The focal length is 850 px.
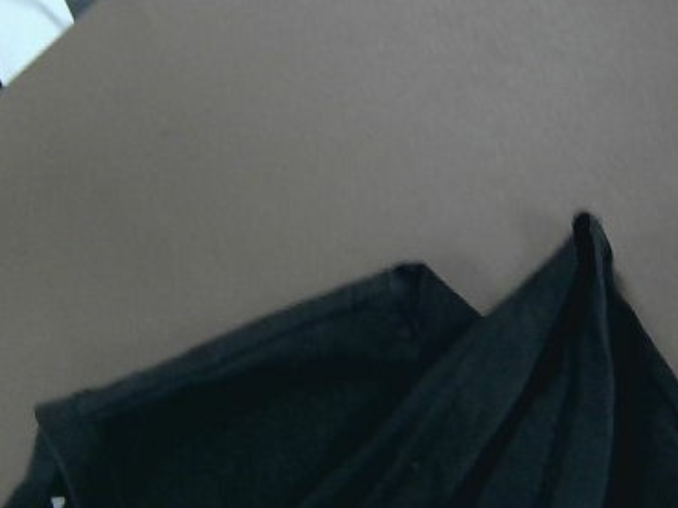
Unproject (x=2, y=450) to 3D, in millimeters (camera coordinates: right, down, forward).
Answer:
(-132, 77, 358)

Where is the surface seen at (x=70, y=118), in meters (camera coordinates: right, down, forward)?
(-0.116, -0.060, 0.387)

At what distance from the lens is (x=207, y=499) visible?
320 millimetres

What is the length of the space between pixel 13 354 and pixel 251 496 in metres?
0.12

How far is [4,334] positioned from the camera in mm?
371

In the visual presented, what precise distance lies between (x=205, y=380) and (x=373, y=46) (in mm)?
145

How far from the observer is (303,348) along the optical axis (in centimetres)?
31.7

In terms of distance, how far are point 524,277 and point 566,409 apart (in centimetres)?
4.9

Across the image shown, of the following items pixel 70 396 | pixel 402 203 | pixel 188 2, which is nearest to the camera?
pixel 402 203

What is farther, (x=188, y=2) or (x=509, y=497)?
(x=188, y=2)

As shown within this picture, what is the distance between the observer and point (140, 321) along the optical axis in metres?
0.35

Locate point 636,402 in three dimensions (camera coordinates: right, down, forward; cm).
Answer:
(9.5, 4.8, 26.7)

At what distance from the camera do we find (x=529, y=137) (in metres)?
0.31

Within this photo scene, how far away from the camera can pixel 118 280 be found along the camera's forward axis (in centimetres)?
35.7

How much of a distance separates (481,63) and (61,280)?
193 mm

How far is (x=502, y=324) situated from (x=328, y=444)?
0.246 ft

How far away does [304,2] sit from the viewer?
0.36 m

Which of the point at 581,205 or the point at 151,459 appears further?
the point at 151,459

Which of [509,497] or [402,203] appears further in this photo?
[402,203]

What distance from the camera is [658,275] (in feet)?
0.91

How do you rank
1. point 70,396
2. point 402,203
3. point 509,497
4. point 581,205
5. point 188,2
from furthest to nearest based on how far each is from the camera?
point 188,2, point 70,396, point 402,203, point 581,205, point 509,497

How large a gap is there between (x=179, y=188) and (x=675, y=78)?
19.9 centimetres

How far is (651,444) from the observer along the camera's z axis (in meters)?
0.26
